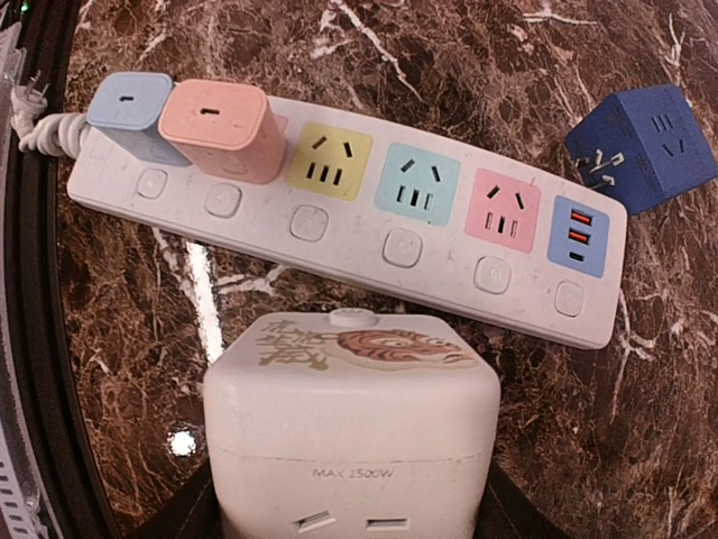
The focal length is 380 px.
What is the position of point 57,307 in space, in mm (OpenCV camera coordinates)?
(-184, 23, 195)

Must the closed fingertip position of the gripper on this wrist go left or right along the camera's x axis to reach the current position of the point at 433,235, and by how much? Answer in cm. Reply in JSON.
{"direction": "right", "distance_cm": 3.7}

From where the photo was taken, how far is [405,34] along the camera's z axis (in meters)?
0.213

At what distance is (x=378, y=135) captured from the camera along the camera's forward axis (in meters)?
0.172

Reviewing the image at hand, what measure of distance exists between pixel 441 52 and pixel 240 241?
16.9 cm

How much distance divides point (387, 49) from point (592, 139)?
0.436ft

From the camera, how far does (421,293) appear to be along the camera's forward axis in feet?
0.533

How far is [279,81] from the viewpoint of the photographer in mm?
210

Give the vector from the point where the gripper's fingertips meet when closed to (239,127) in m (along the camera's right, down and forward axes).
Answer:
(-0.040, -0.103, 0.035)

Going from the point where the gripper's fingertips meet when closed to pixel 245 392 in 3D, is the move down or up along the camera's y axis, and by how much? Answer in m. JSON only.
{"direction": "up", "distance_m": 0.031}

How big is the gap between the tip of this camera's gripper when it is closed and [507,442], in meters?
0.128

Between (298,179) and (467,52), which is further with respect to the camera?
(467,52)

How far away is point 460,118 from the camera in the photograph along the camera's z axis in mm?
204

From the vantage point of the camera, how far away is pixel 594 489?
17.4 cm

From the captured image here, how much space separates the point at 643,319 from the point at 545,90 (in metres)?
0.156

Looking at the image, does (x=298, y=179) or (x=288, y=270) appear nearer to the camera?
(x=298, y=179)

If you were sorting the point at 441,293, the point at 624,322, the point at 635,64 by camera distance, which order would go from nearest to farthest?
the point at 441,293 → the point at 624,322 → the point at 635,64

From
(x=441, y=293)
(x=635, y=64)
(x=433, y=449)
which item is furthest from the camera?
(x=635, y=64)

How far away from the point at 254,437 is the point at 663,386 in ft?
0.826

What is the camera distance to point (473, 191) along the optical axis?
0.167 metres

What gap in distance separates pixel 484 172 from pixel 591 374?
0.426 ft

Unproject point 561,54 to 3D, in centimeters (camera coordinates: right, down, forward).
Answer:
(14.8, -15.0, 21.0)

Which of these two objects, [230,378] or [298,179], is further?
[298,179]

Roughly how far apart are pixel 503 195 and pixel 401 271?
6.0 cm

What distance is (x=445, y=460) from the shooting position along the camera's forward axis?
62 millimetres

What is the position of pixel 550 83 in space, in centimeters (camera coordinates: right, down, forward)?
(13.1, -12.1, 20.7)

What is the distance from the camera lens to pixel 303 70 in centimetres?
21.0
